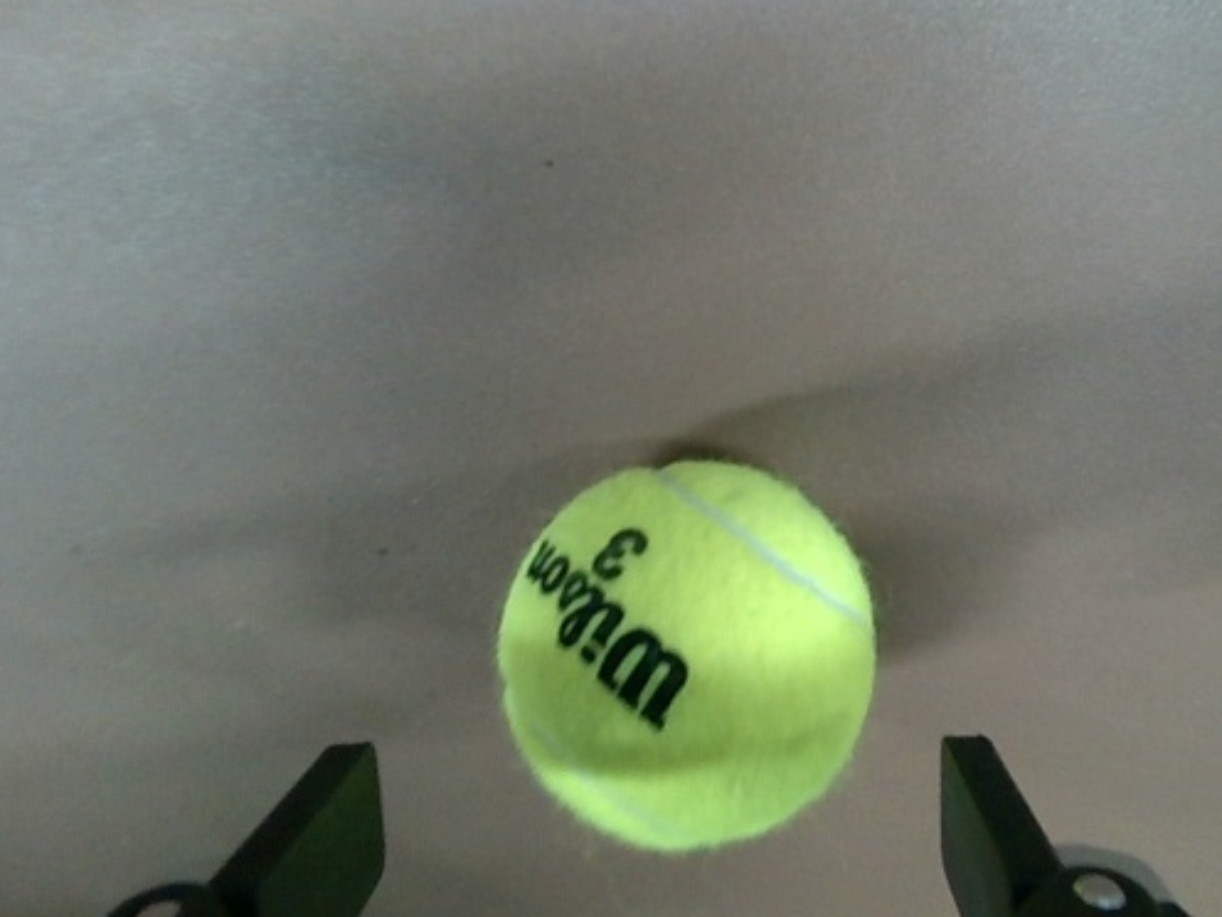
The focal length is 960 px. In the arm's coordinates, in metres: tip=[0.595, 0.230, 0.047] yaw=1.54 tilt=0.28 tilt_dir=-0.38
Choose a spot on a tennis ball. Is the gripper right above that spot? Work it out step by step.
Tennis ball: at (686, 649)
Spot straight below the gripper: (662, 757)
Error right in the picture ≈ 0.006 m
Error up in the picture ≈ 0.027 m
Picture right, in the arm's axes = (cos(yaw), sin(yaw)) = (cos(1.54), sin(1.54)) = (0.031, 1.000)
Picture up, in the arm's axes = (-sin(yaw), cos(yaw)) = (-1.000, 0.031)
Move = error right · picture right + error up · picture up = 0.006 · (0.031, 1.000) + 0.027 · (-1.000, 0.031) = (-0.027, 0.007) m
New position = tip + move = (0.595, 0.230) + (-0.027, 0.007) = (0.568, 0.237) m
Distance to move = √((-0.027)² + 0.007²) = 0.028 m
Lined up (within 0.02 m)? 0.028 ≥ 0.02, so no
